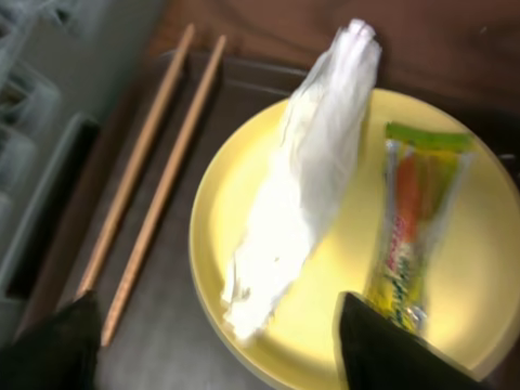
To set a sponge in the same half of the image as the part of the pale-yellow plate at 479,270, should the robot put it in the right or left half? right
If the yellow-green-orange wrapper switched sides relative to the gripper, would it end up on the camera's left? yes
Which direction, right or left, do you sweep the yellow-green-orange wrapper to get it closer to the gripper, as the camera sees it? left
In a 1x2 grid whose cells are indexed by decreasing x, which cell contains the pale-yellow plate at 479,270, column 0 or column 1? column 0
